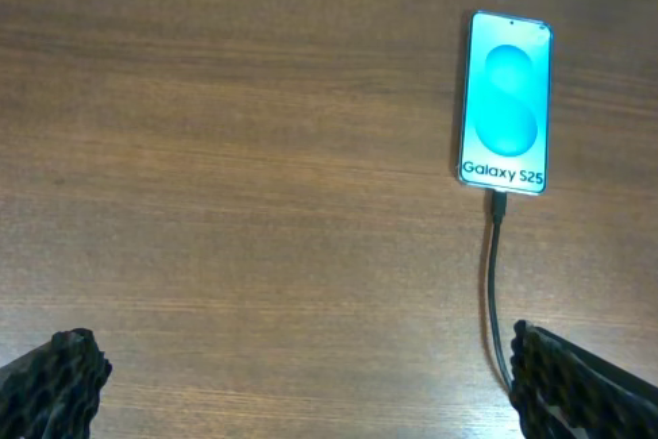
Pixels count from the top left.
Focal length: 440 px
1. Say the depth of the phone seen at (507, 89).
34.7 centimeters or so.
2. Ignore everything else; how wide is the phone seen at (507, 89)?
Best guess: 6.8 centimeters.
